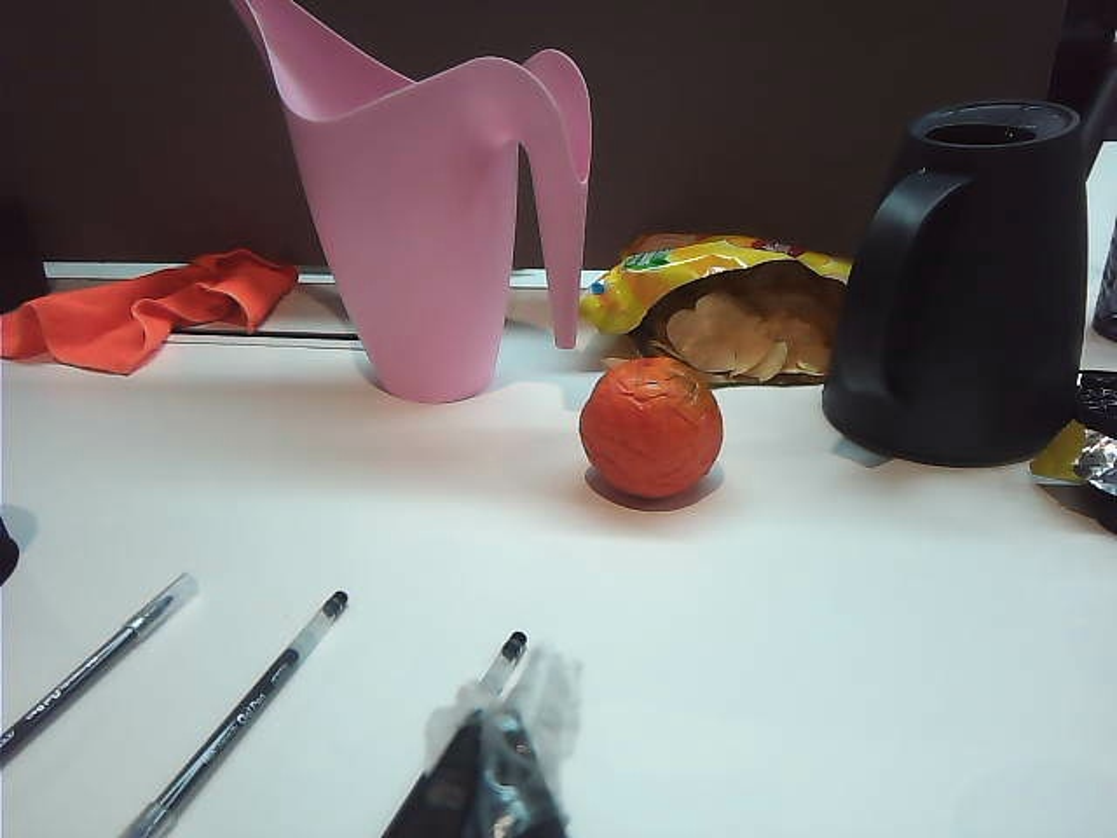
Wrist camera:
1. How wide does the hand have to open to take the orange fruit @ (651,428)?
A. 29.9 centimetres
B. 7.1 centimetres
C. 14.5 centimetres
B
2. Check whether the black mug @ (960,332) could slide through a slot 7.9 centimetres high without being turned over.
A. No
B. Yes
A
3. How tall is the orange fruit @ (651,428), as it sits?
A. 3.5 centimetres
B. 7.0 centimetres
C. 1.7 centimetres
B
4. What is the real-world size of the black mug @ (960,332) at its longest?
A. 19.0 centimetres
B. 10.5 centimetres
A
